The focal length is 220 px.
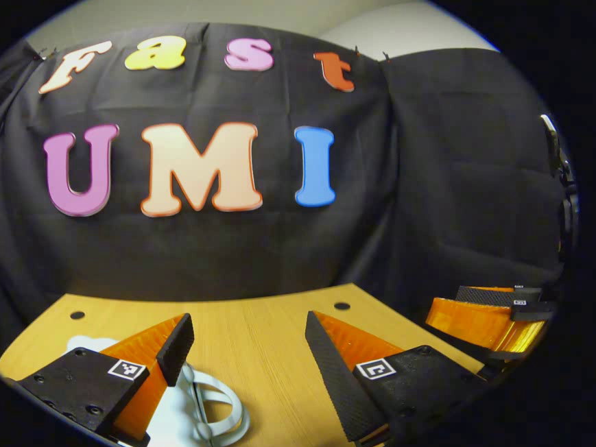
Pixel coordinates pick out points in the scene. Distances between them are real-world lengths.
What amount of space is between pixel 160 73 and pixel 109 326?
2.735 feet

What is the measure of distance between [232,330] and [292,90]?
0.810 meters

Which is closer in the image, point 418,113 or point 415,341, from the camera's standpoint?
point 415,341

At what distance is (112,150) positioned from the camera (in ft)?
1.321

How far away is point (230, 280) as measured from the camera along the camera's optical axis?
2.070 ft

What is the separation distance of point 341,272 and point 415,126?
0.769m

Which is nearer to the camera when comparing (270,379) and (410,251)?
(270,379)

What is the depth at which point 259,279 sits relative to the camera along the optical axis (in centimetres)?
67.3

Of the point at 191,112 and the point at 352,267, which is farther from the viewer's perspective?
the point at 352,267

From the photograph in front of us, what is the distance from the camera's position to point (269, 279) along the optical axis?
0.688 m

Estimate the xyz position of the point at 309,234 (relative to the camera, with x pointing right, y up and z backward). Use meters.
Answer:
(0.039, -0.039, -0.711)

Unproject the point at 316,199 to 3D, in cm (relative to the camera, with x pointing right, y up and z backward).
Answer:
(6.0, 8.5, -69.3)

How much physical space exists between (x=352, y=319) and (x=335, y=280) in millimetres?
257

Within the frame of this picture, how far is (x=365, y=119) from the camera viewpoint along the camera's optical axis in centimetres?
74.2

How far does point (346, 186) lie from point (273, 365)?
2.083 ft

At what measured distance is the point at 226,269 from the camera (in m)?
0.619

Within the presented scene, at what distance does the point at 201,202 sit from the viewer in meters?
0.549

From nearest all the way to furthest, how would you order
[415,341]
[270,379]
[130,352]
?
[130,352] → [270,379] → [415,341]

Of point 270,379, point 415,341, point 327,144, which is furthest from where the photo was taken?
point 327,144

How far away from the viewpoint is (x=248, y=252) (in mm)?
638

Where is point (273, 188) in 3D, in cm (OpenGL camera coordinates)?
(-6.8, 11.4, -62.8)

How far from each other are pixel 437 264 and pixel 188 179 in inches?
39.40

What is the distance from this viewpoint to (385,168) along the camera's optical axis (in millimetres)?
793
